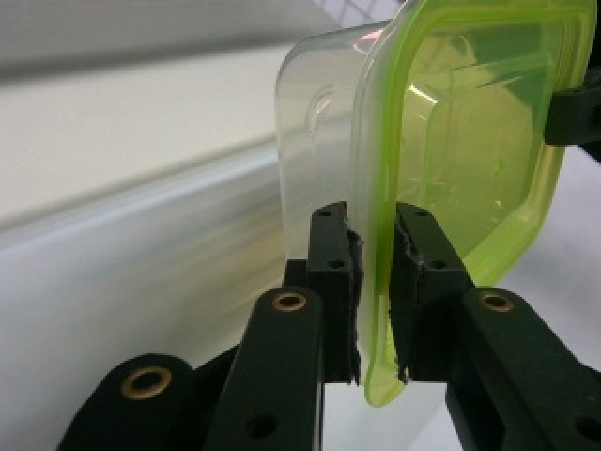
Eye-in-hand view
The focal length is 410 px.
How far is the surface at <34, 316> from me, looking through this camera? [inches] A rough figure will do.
About 6 in from the camera.
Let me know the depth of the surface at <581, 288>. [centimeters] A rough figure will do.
28 cm from the camera.
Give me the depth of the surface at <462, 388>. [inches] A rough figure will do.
I'd estimate 3 in.
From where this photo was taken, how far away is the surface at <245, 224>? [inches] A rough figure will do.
Its depth is about 9 in.
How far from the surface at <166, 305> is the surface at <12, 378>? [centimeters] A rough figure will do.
approx 6 cm
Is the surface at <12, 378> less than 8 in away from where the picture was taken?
yep
